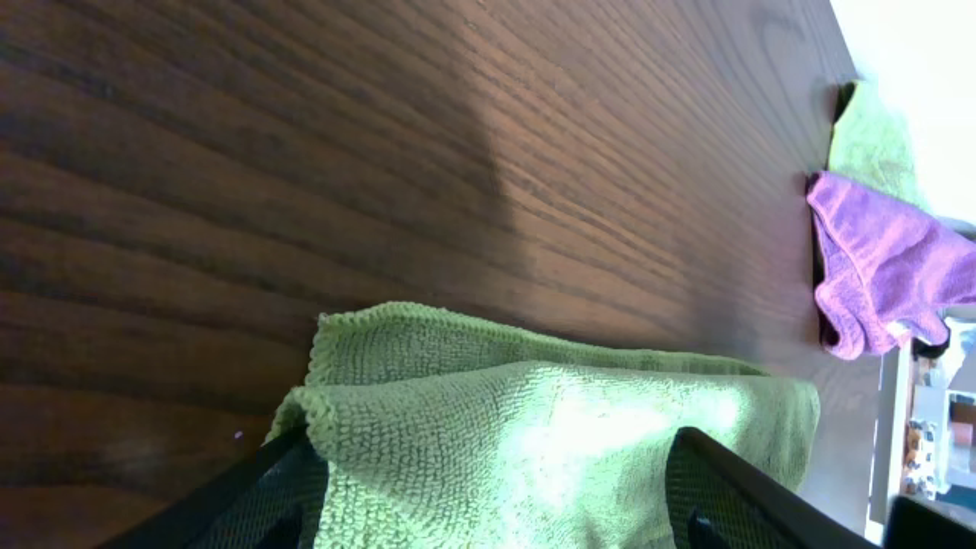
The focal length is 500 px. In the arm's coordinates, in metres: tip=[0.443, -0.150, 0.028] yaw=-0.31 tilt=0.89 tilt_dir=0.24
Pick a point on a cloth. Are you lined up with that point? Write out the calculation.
Cloth: at (493, 427)
Where the gripper would land if lowered straight down: (436, 431)
Error right in the picture ≈ 0.019 m
Error up in the picture ≈ -0.004 m
Picture right, in the arm's axes = (cos(yaw), sin(yaw)) = (cos(-0.31), sin(-0.31)) = (0.952, -0.305)
Picture up, in the arm's axes = (-sin(yaw), cos(yaw)) = (0.305, 0.952)
Move = error right * picture right + error up * picture up = 0.019 * (0.952, -0.305) + (-0.004) * (0.305, 0.952) = (0.017, -0.010) m
New position = tip + move = (0.443, -0.150) + (0.017, -0.010) = (0.460, -0.160) m
Distance to move = sqrt(0.017^2 + (-0.010)^2) = 0.01972 m
Lined up (within 0.02 m)? 0.01972 < 0.02, so yes
